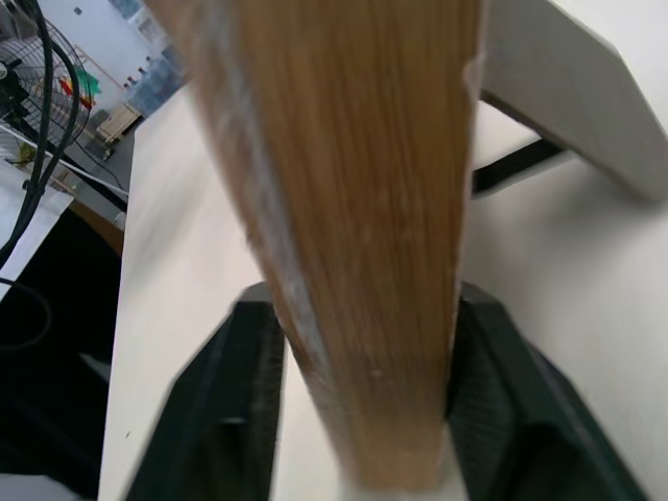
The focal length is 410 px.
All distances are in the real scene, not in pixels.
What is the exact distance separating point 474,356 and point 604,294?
7.8cm

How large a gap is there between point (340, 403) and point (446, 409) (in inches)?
0.81

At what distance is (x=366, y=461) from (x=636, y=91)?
0.143 metres

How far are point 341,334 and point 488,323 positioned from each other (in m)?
0.025

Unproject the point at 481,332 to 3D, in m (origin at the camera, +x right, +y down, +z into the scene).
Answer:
(0.024, 0.013, 0.066)

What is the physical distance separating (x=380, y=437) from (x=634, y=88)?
0.454 feet

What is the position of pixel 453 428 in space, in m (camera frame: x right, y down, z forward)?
(0.024, 0.034, 0.078)

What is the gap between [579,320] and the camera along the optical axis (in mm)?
117

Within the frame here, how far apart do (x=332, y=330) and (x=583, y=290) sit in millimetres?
96

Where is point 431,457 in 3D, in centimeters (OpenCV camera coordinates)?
(2.2, 4.4, 8.7)

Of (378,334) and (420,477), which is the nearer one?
(378,334)

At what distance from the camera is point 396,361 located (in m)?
0.066

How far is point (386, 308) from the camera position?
0.060 meters

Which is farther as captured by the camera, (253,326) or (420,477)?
(420,477)

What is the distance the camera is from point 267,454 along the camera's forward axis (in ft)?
0.232

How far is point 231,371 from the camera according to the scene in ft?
0.203

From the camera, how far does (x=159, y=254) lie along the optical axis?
0.327 meters

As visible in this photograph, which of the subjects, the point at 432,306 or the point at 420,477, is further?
the point at 420,477

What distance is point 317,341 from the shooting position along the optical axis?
65 millimetres

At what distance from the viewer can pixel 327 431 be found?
8.8cm

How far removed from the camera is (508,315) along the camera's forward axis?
72 millimetres
